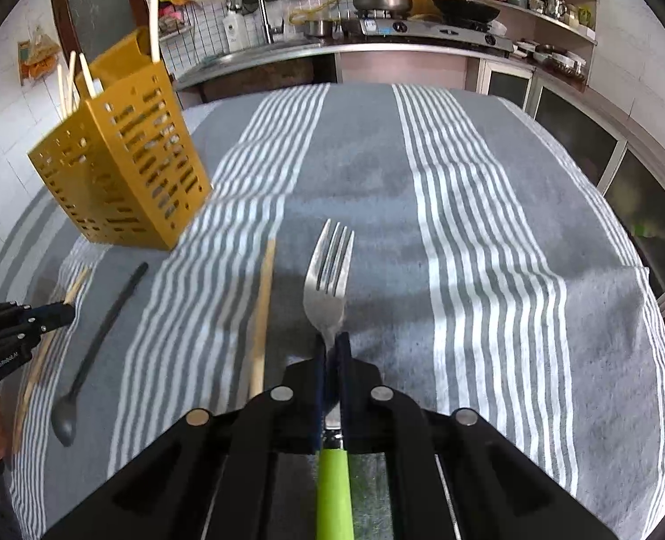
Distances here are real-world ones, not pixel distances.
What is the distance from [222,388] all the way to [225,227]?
11.5 centimetres

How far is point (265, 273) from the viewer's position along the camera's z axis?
15.9cm

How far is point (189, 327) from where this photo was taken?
5.65 inches

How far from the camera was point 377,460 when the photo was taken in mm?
97

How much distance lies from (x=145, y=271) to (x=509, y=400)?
0.245 meters

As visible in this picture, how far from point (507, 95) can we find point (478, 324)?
1281 millimetres

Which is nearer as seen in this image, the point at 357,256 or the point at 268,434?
the point at 268,434

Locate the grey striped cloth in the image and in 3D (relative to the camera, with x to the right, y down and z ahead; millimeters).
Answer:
(484,243), at (96, -17, 154)

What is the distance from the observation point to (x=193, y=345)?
5.38 inches

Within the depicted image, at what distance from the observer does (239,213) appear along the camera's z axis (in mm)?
194

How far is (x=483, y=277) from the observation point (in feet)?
0.454

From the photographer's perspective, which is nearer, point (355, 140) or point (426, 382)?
point (426, 382)

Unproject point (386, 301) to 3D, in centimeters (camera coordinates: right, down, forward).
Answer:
(2.8, 1.6, 13.9)

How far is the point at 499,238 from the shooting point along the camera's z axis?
15.6cm

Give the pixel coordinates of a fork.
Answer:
[328,275]

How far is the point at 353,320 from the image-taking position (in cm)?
13.5

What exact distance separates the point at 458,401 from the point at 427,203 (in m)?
0.130

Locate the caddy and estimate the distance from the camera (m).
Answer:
(120, 172), 0.123 m

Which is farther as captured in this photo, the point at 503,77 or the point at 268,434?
the point at 503,77

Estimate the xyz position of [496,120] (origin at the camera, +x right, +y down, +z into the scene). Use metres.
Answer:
(0.206, -0.186, 0.260)

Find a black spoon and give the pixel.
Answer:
(92, 346)
